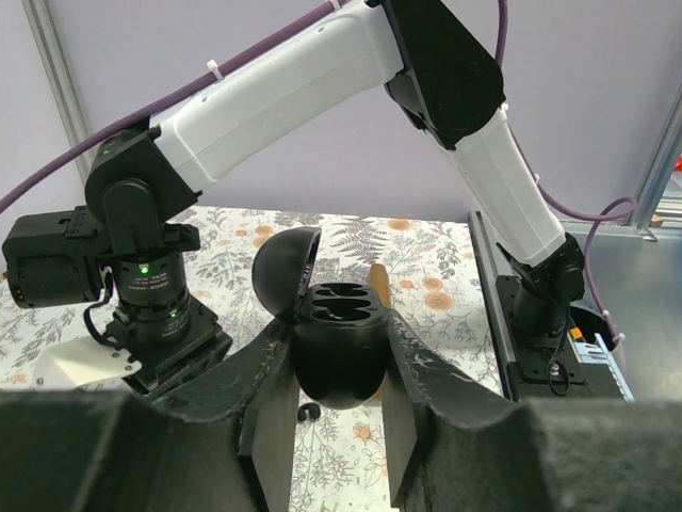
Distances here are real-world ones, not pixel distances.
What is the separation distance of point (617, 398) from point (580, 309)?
0.14 meters

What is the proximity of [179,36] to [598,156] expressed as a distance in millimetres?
727

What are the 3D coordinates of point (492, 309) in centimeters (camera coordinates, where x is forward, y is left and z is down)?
(62.5, -20.8, 7.4)

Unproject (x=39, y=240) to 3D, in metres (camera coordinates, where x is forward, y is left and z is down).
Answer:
(0.328, 0.216, -0.011)

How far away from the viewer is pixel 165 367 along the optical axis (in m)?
0.40

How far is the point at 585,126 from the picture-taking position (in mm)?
752

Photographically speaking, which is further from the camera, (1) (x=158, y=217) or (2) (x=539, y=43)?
(2) (x=539, y=43)

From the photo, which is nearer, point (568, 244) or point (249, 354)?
point (249, 354)

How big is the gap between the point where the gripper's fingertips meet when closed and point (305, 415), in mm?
358

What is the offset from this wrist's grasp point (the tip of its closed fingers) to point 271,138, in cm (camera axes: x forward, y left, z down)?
(18.4, 5.0, -10.6)

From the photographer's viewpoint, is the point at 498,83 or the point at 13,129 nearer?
the point at 498,83

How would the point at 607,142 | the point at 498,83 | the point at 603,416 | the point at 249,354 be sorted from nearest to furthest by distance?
the point at 603,416
the point at 249,354
the point at 498,83
the point at 607,142

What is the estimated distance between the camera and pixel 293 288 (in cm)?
11.4

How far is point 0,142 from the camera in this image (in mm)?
692

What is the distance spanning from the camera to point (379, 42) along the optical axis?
315mm

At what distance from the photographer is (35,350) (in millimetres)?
559

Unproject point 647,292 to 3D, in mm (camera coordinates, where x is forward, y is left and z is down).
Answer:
(660, -449, 54)

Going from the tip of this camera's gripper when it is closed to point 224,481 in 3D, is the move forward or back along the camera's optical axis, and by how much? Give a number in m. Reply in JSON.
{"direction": "back", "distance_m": 0.092}

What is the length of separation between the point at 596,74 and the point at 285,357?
2.595 feet

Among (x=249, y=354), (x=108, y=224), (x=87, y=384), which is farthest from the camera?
(x=87, y=384)

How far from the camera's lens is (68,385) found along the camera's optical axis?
14.37 inches

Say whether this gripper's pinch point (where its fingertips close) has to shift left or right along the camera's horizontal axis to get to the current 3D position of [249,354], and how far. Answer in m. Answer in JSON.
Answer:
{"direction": "left", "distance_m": 0.019}

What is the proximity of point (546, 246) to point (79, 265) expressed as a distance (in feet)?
1.40

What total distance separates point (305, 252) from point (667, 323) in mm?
667

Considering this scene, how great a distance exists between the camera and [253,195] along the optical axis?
0.88 m

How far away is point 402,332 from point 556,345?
0.51 m

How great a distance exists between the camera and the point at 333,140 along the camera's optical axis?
81.0 cm
